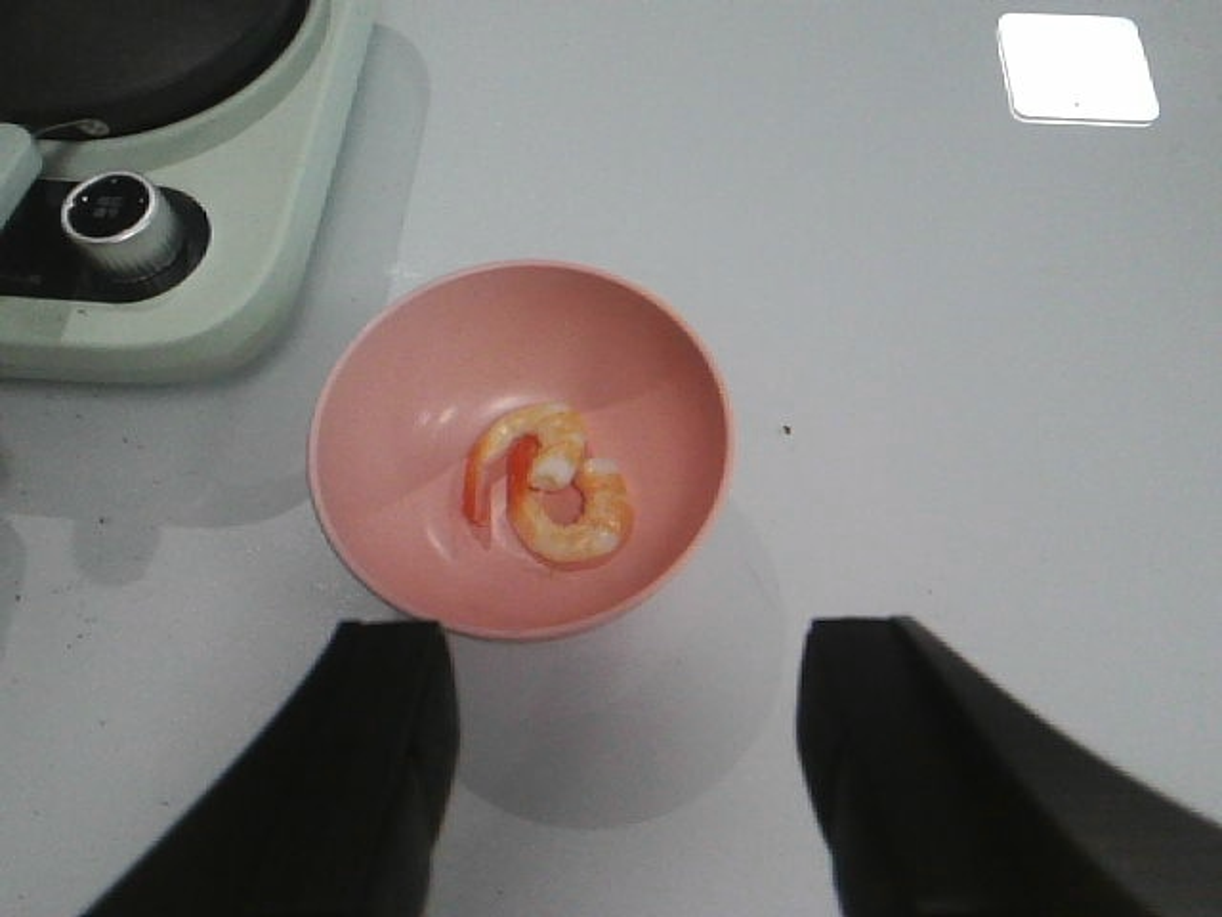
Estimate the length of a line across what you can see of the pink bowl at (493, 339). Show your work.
Physical size ≈ 13.3 cm
Edges: (310, 449), (732, 449)
Size in the image = 732 − 310 = 422 px
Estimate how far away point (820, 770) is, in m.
0.106
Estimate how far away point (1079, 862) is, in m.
0.070
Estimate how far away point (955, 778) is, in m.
0.087
